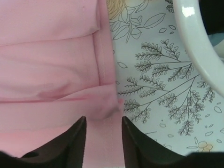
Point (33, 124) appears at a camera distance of 187 mm.
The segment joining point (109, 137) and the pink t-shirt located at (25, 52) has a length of 118 mm.
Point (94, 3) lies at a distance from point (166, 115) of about 126 mm.
